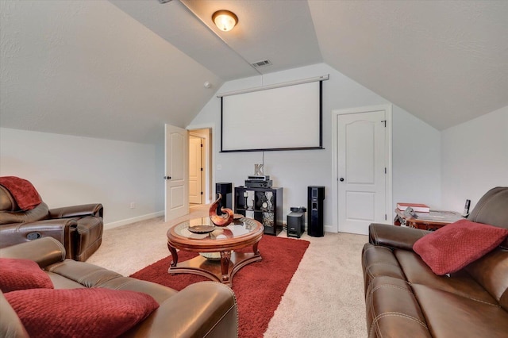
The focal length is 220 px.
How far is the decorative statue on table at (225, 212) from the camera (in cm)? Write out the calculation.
Edges: (213, 202), (228, 225)
True span: about 29.2 cm
Span in pixels = sqrt((228 - 213)^2 + (225 - 202)^2) = 27 px
Distance from the camera = focal length * true span / span in pixels = 220 * 29.2 / 27 = 237.9 cm
